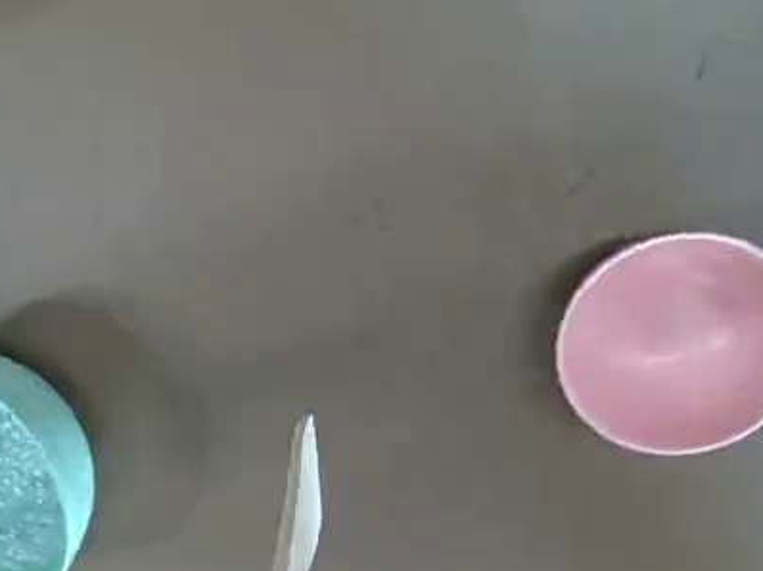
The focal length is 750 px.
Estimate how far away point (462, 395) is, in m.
0.474
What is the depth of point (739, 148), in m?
0.385
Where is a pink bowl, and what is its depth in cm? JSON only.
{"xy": [687, 334], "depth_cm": 41.0}
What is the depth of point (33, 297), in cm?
52.2
